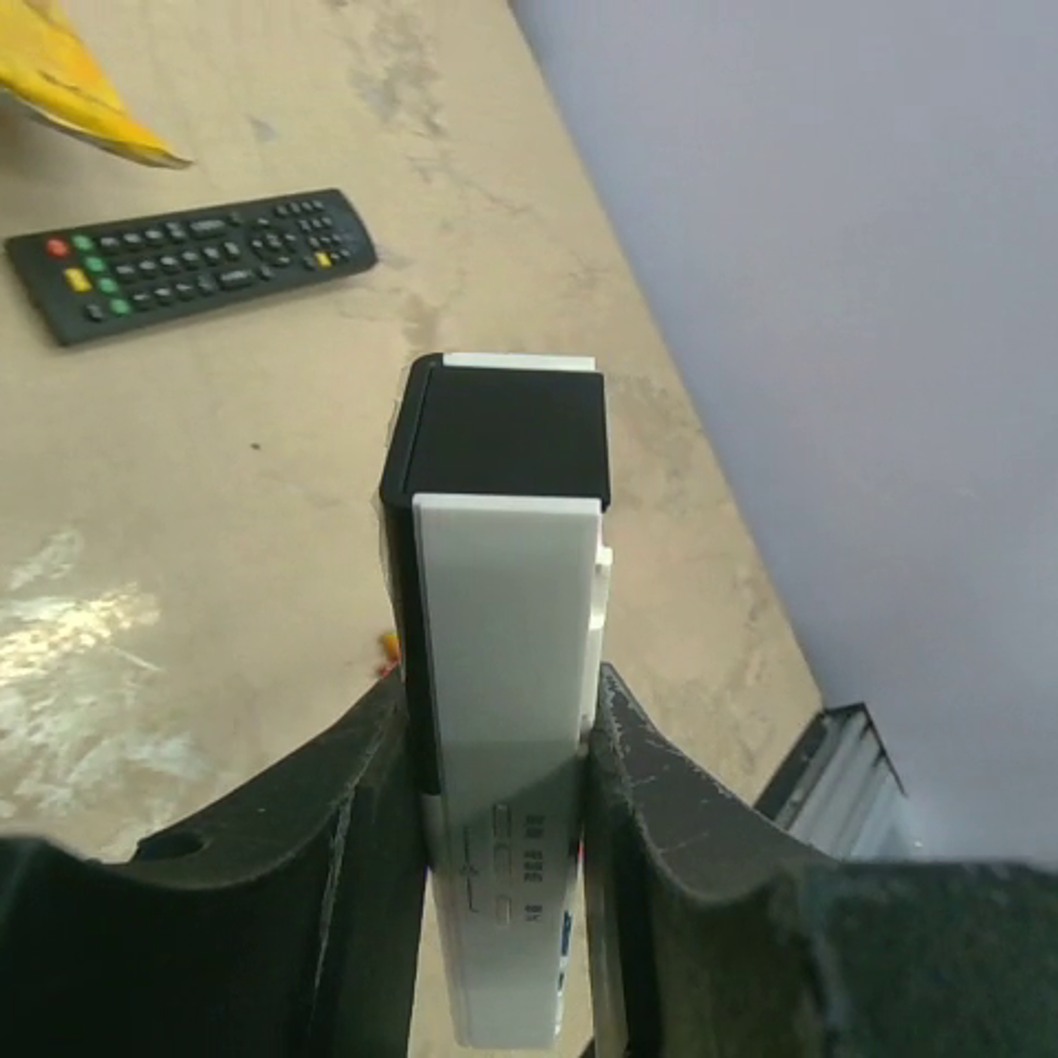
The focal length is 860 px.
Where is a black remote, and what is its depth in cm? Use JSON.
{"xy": [104, 281], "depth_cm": 35.9}
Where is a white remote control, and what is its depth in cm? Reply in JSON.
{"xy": [494, 486], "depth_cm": 8.5}
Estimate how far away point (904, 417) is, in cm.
69.7
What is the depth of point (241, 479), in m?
0.398
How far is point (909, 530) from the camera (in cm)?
71.9
